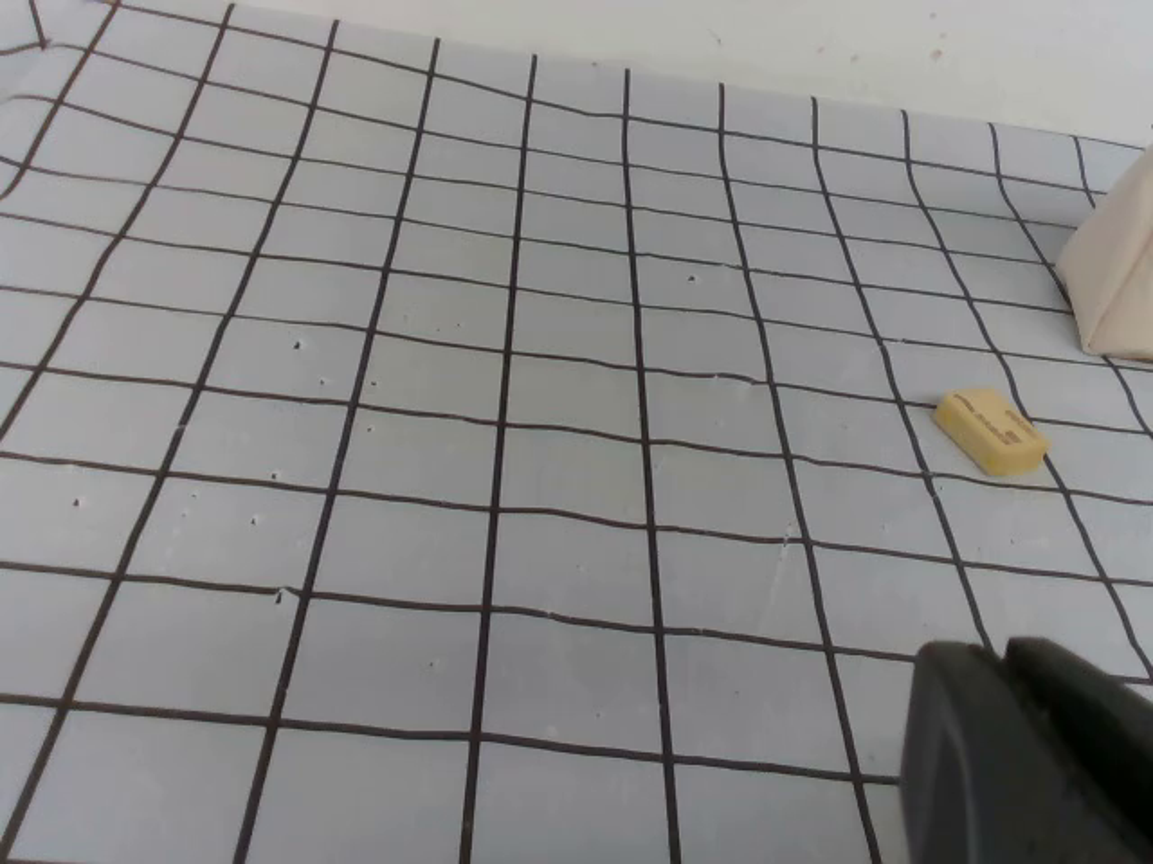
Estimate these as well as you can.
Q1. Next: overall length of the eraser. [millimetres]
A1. I make the eraser about 42 millimeters.

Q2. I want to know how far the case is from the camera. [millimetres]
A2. Approximately 455 millimeters.

